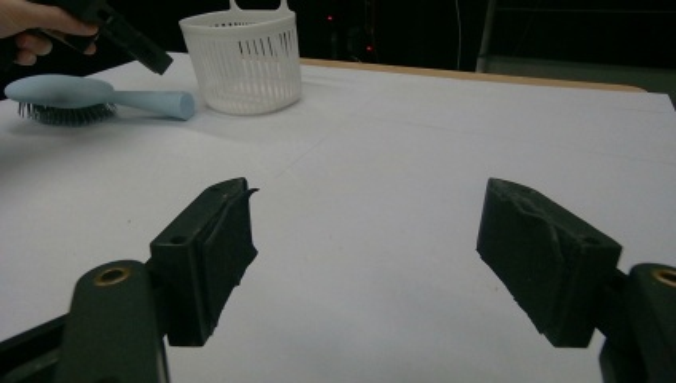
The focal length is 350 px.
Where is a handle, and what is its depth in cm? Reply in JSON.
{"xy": [172, 104], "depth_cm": 37.7}
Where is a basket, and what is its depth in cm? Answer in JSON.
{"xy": [239, 40], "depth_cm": 33.3}
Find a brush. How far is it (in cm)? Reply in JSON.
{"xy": [64, 99], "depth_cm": 38.2}
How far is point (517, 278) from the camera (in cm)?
8.5
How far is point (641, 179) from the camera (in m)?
0.244
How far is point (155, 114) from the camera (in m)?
0.413
